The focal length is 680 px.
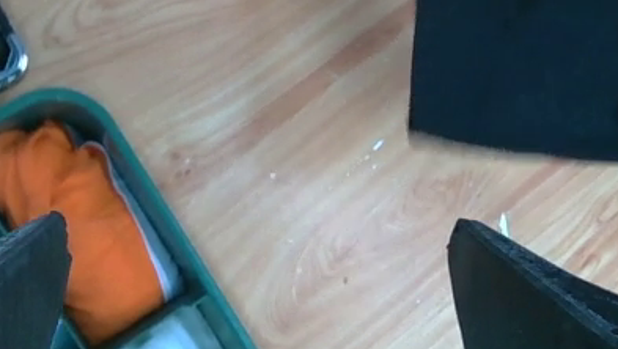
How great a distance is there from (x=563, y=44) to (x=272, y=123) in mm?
181

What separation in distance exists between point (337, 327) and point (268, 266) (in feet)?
0.188

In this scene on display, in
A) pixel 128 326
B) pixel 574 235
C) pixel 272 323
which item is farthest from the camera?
pixel 574 235

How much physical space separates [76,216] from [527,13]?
21.0 centimetres

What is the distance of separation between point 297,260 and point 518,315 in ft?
0.976

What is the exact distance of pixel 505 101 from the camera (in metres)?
0.288

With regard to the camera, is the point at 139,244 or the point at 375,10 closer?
the point at 139,244

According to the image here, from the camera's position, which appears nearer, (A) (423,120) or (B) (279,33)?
(A) (423,120)

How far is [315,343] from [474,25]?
21.5 centimetres

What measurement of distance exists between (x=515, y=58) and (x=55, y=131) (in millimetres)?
205

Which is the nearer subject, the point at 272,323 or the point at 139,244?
the point at 139,244

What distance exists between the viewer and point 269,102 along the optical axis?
40.5cm

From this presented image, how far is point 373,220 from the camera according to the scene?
0.425m

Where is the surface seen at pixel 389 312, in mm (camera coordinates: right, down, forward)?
(48, 84, 426)

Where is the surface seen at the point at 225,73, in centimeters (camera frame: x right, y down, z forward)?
(-5.0, -6.0, 39.7)

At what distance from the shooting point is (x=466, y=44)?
0.937ft

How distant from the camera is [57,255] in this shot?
0.458ft

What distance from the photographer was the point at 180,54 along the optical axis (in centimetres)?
38.8

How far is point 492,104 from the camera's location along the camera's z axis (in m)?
0.290

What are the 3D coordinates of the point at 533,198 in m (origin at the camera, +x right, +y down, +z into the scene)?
(0.148, 0.016, 0.463)

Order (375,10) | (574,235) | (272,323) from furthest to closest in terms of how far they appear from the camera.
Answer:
1. (574,235)
2. (375,10)
3. (272,323)

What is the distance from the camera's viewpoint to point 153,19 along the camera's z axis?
384 millimetres

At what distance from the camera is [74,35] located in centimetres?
36.9
